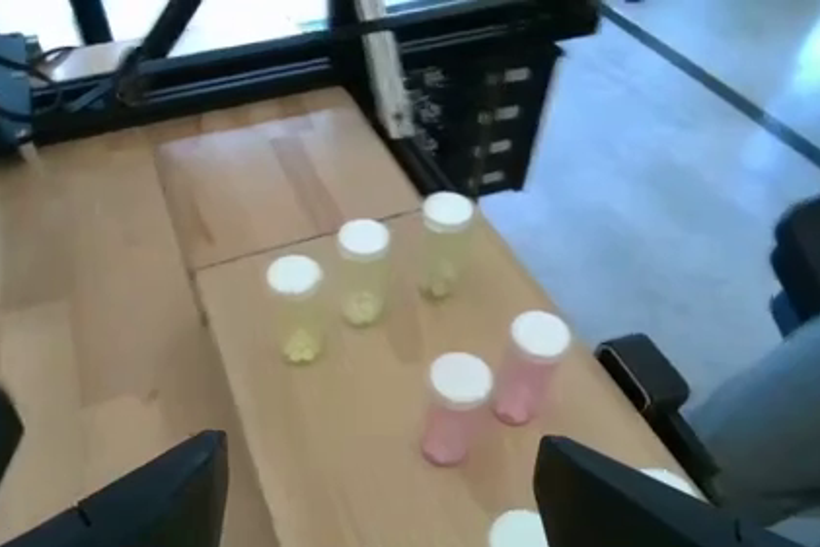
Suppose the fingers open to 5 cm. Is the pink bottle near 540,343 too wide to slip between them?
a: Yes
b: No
b: No
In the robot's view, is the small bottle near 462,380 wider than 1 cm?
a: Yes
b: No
a: Yes
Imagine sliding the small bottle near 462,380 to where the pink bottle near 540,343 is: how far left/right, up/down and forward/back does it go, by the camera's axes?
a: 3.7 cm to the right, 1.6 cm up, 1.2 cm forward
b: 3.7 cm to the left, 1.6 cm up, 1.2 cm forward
a: 3.7 cm to the right, 1.6 cm up, 1.2 cm forward
